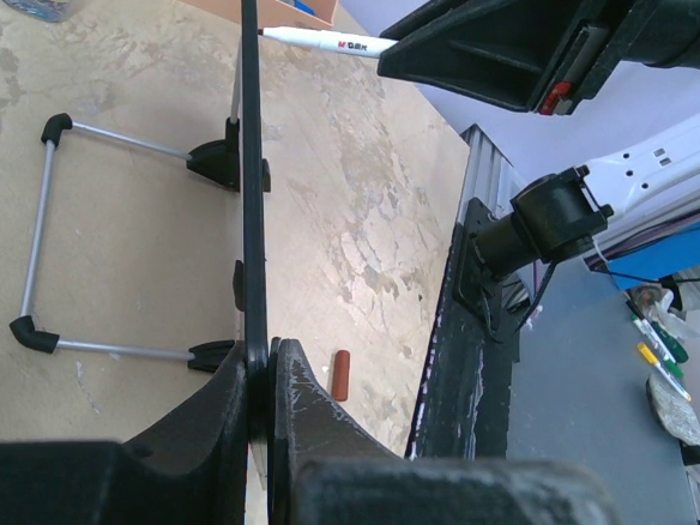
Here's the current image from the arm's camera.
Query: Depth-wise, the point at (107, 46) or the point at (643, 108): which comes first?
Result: the point at (107, 46)
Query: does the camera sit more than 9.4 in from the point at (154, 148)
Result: yes
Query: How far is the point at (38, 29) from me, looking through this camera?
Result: about 13.7 in
